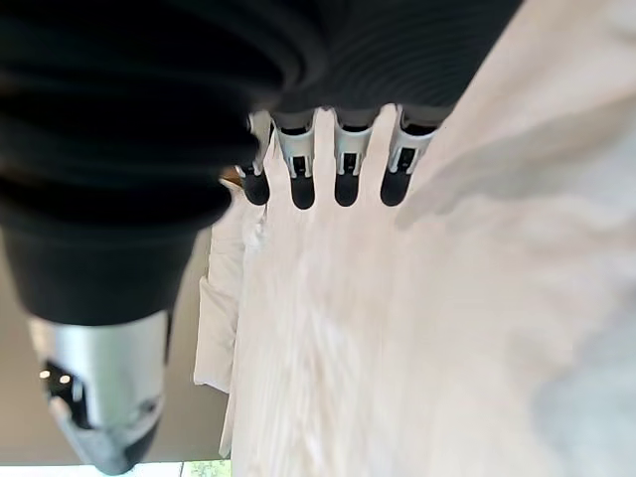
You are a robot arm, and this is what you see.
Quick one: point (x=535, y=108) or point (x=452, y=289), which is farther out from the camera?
point (x=452, y=289)
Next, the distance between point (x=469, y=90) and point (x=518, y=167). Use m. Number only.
0.066
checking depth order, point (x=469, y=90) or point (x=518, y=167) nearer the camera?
point (x=518, y=167)
